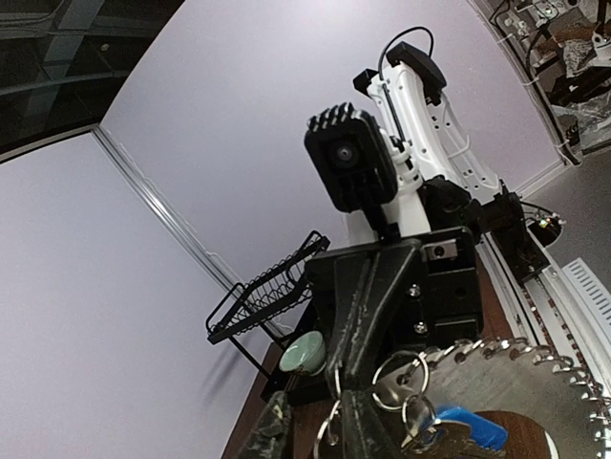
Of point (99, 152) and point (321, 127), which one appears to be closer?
point (321, 127)

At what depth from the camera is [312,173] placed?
31.68 inches

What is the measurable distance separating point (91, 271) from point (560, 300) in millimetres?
978

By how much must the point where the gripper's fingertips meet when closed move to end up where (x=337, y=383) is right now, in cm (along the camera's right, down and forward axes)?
(0.7, 0.0, 1.4)

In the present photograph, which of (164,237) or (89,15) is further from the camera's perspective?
(89,15)

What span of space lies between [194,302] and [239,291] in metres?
0.172

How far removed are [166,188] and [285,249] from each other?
0.423 meters

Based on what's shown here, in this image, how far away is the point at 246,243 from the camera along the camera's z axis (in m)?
0.956

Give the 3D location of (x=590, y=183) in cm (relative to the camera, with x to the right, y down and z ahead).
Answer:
(57.8, -11.7, 49.5)

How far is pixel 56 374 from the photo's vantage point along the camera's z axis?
47.7cm

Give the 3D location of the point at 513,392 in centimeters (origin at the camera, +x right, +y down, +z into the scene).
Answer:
(7.5, 5.8, 9.6)

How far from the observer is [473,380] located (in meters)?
0.100

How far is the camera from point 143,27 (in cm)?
228.4

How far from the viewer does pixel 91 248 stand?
0.699 meters

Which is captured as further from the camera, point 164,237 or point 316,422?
point 164,237

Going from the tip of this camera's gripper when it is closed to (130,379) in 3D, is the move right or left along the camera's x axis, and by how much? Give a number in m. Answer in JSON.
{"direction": "left", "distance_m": 0.425}

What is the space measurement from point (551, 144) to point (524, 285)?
16.16 inches

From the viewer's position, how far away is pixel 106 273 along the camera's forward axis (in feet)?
2.307

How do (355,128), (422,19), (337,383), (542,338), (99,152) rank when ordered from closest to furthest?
1. (337,383)
2. (355,128)
3. (542,338)
4. (422,19)
5. (99,152)

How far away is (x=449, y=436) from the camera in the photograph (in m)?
0.094

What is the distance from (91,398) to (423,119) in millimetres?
781

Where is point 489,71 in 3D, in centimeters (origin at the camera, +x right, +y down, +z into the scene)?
(39.8, -38.2, 59.1)

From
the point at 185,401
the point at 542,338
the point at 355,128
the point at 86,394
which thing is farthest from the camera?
the point at 185,401

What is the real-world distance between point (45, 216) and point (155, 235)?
34.6 cm

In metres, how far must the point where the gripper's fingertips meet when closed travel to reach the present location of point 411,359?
0.039

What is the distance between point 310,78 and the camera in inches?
27.33

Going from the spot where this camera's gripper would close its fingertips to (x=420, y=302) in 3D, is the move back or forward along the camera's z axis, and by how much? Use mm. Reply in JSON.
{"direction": "forward", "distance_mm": 57}
